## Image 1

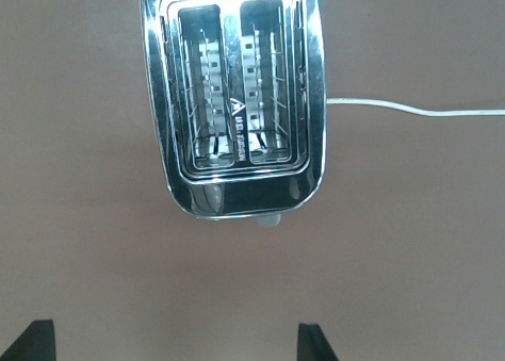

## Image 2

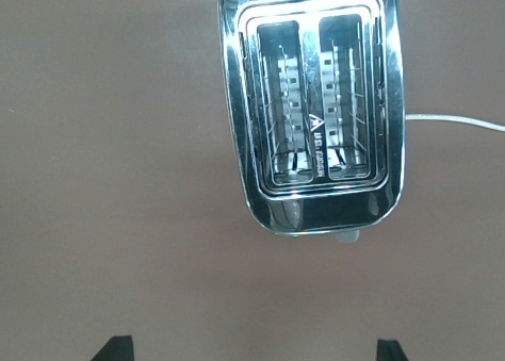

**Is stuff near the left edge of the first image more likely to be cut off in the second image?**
No

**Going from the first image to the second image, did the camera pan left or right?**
Left

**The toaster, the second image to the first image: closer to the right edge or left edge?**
Left edge

